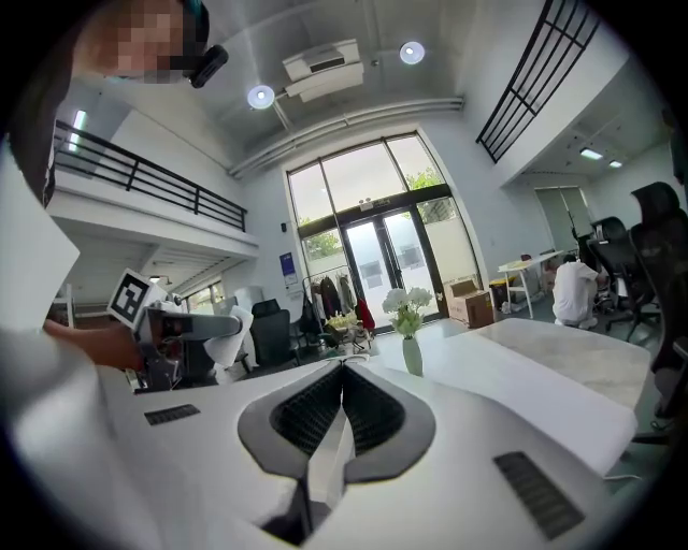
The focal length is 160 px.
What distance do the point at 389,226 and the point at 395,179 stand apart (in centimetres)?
118.9

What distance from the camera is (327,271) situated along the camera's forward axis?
345.3cm

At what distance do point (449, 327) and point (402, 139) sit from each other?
4.643 meters

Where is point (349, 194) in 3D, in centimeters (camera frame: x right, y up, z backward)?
(11.6, 186.9, -349.9)

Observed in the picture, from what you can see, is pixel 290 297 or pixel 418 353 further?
pixel 290 297

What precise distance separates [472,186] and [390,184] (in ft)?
6.129

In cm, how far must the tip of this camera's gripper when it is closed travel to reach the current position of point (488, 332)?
82.7

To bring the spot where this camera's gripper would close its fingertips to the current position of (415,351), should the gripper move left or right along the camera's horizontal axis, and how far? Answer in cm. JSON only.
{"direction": "right", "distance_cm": 23.6}

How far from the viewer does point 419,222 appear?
3.212 m

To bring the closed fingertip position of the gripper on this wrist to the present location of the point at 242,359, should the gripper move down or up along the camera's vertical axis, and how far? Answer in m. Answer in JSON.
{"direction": "down", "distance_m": 0.789}

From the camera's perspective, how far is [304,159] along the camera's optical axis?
11.651 ft

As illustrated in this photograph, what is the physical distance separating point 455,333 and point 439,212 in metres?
2.584

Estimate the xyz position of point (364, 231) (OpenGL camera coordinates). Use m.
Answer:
(0.432, 0.960, -3.400)

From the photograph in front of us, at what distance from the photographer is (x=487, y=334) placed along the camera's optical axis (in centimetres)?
55.8

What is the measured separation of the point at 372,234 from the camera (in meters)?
3.371

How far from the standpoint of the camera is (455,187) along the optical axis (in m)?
2.886

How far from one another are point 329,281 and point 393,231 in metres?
1.727

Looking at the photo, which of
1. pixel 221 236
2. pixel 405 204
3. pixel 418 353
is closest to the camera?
pixel 418 353

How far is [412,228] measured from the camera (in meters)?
3.254

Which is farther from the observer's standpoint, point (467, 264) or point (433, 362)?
point (467, 264)

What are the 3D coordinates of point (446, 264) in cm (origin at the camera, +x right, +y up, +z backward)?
(217.4, 24.1, -313.2)

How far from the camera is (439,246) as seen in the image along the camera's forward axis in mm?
3178

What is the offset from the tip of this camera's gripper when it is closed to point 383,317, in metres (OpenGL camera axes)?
(0.808, -0.813, -3.175)

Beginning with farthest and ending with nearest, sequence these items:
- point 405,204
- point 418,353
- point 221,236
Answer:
point 405,204, point 221,236, point 418,353

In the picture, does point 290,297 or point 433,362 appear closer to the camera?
point 433,362

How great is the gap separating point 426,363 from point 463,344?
8.25 inches

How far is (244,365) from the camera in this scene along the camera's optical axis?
1.380 meters
